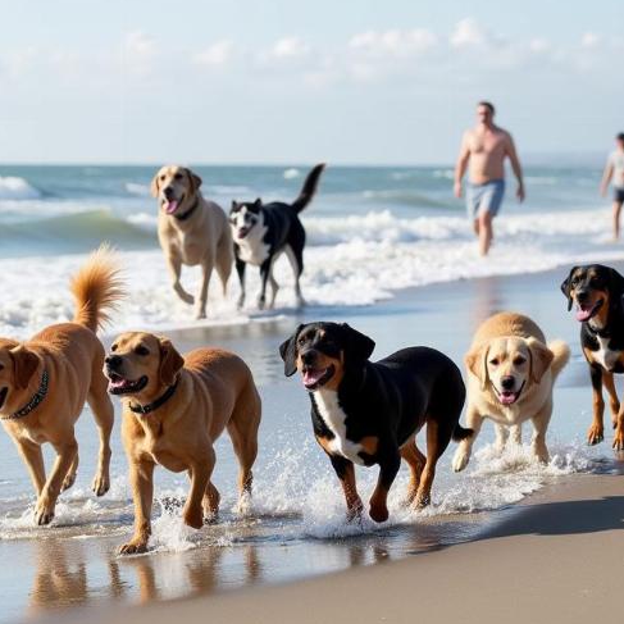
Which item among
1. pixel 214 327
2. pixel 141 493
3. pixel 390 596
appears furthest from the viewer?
pixel 214 327

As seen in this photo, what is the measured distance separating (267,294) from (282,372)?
251 inches

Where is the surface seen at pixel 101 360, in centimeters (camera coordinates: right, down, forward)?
(-107, 25, 758)

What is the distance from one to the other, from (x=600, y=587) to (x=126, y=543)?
1.97 m

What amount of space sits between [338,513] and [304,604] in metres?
1.28

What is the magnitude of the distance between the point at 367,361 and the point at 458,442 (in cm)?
126

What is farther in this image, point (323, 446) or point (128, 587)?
point (323, 446)

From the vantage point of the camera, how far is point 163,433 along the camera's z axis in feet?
19.9

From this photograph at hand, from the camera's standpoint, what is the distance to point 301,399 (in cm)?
950

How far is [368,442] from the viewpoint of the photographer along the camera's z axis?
622 centimetres

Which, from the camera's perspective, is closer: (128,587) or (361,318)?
(128,587)

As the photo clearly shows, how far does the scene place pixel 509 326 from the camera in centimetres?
793

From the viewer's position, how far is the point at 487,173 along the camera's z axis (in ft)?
61.7

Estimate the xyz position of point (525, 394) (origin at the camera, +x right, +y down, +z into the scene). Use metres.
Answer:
(1.03, 0.39, 7.16)

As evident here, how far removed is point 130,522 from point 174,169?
8.11 m

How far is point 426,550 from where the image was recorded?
5.73 meters

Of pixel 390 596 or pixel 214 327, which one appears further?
pixel 214 327

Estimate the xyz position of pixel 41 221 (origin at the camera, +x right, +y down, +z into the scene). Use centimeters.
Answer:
(-565, -190, 3113)

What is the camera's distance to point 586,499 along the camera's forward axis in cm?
656

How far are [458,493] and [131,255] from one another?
1782 centimetres

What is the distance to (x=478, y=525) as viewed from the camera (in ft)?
20.2

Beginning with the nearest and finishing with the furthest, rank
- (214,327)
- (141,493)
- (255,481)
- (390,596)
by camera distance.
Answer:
(390,596)
(141,493)
(255,481)
(214,327)

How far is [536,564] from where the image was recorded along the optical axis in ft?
17.6
